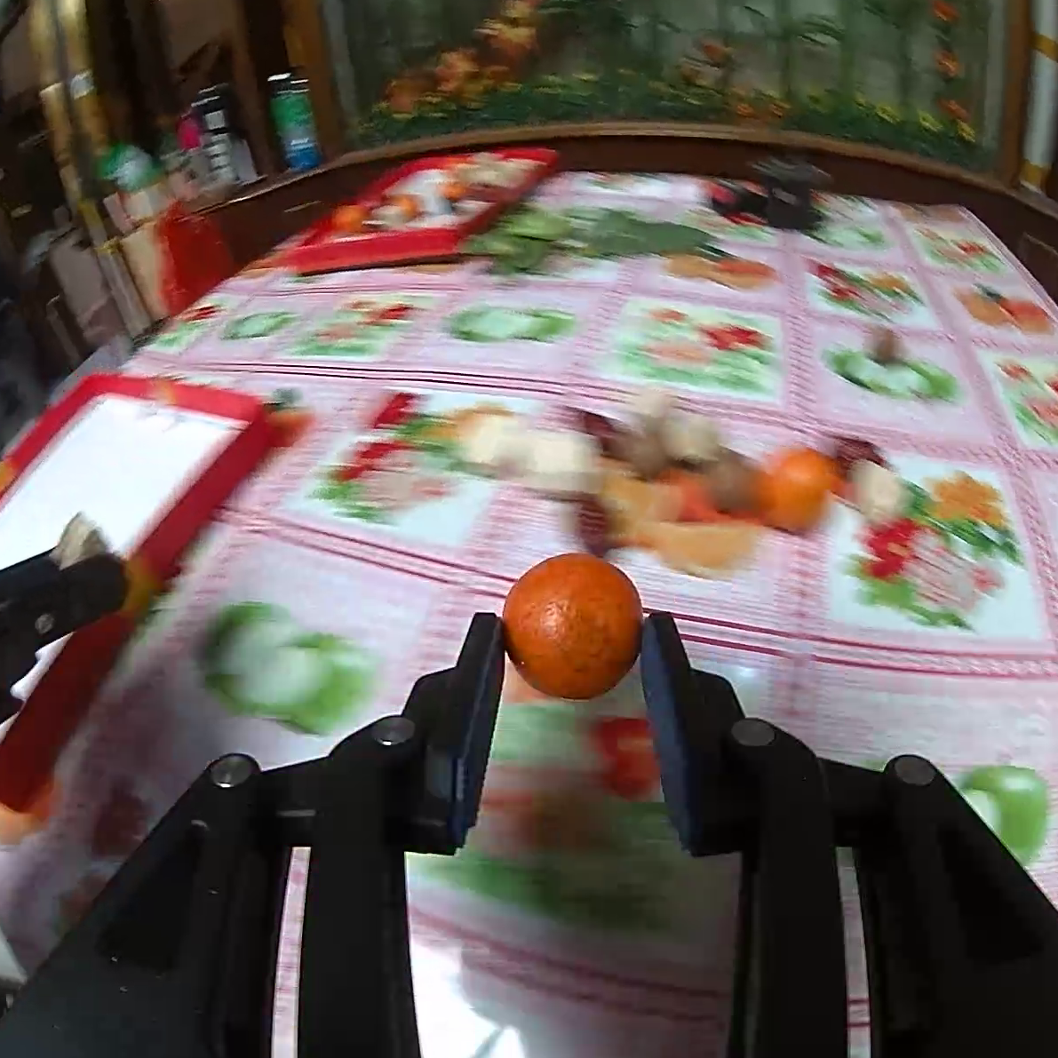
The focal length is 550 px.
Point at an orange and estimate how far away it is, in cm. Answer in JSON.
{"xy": [572, 618], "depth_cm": 10.8}
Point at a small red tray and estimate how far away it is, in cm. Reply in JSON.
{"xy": [320, 249], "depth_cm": 41.8}
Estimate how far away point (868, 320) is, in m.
0.302
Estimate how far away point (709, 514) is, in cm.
20.4
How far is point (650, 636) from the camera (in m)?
0.106
